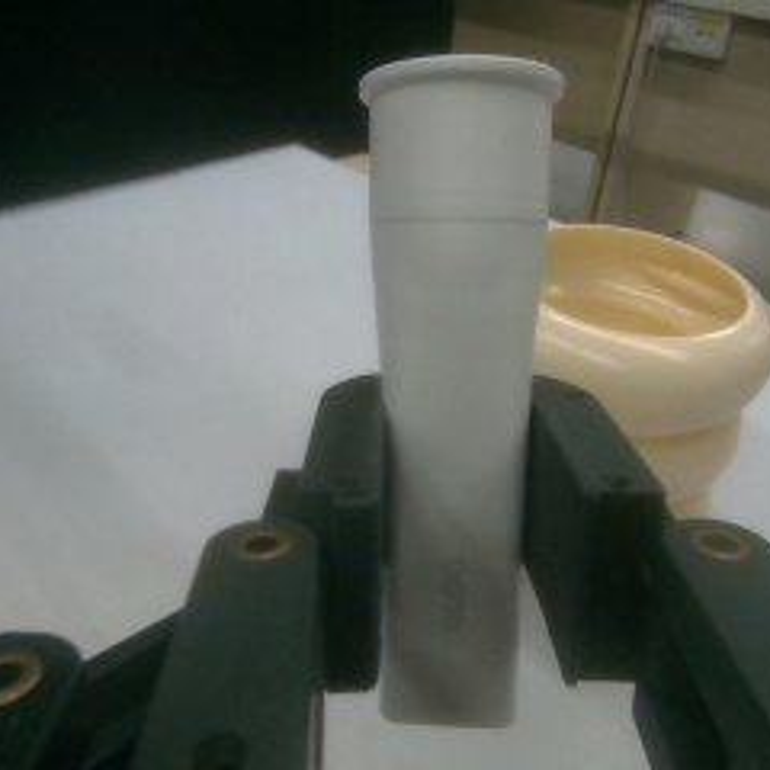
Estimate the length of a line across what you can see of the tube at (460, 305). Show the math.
Physical size ≈ 8.5 cm
Opposite edges: (460, 56), (460, 723)
Size in pixels = 723 - 56 = 667 px
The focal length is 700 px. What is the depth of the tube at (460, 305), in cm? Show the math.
Depth = focal length * physical size / size in pixels = 700 * 8.5 / 667 = 8.9 cm
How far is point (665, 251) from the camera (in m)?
0.27
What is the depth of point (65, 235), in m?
0.45
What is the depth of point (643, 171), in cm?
161.6
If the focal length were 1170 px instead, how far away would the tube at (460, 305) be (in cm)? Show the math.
Depth = focal length * physical size / size in pixels = 1170 * 8.5 / 667 = 14.9 cm
